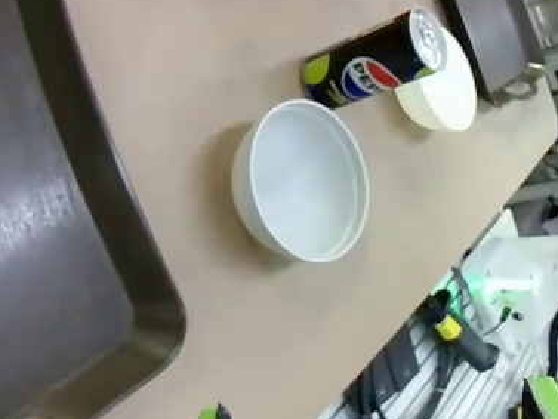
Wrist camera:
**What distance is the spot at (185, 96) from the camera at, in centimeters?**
about 38.2 centimeters

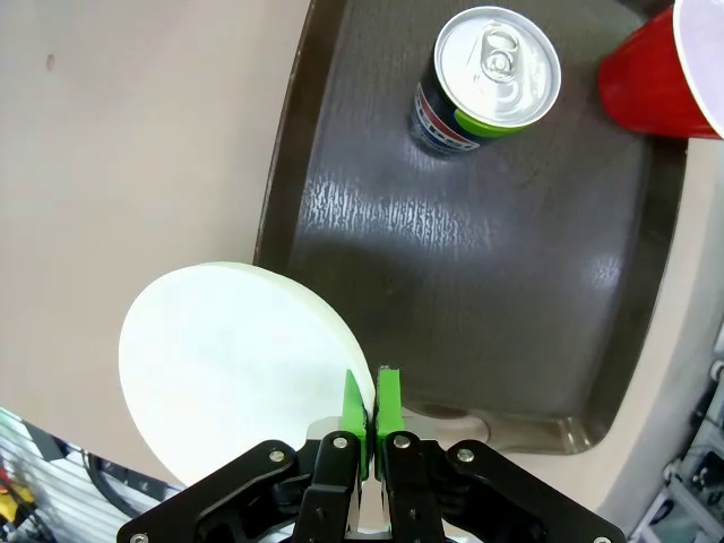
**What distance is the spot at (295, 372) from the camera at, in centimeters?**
about 15.8 centimeters

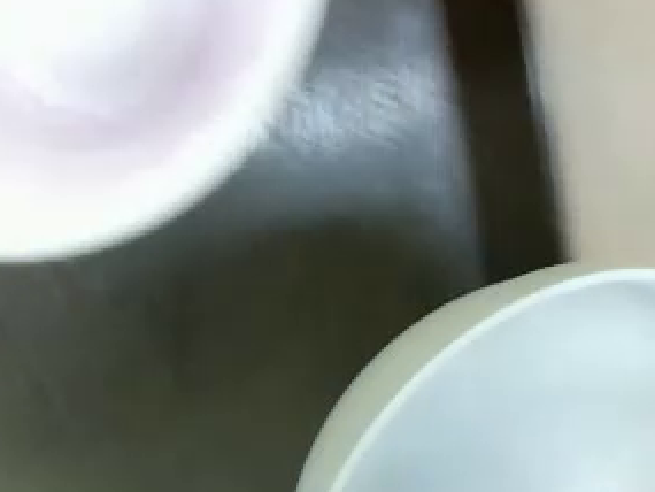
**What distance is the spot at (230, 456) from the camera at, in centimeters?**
about 25.4 centimeters

